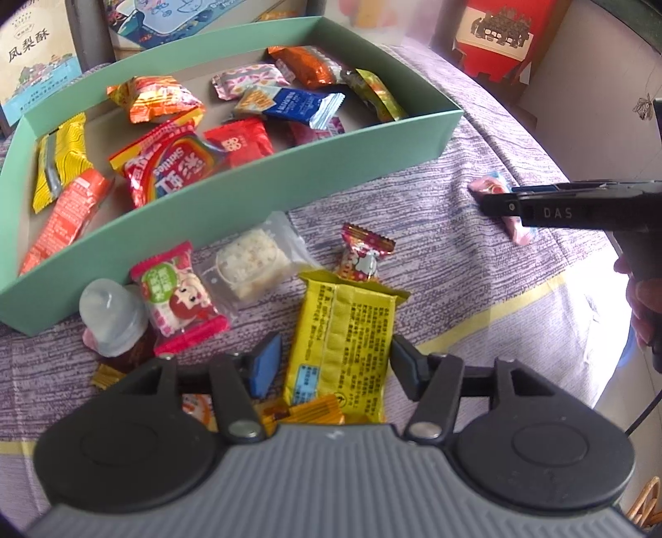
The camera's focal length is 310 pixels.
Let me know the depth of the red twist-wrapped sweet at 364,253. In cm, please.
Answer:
Approx. 18.9 cm.
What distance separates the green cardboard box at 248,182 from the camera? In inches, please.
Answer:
Approx. 6.4 in.
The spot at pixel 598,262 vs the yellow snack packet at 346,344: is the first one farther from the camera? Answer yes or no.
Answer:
Yes.
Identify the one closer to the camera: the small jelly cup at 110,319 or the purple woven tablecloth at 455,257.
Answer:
The small jelly cup.
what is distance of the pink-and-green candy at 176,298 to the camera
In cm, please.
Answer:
Approx. 14.6 cm.
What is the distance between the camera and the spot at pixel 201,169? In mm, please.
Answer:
Approx. 195 mm.
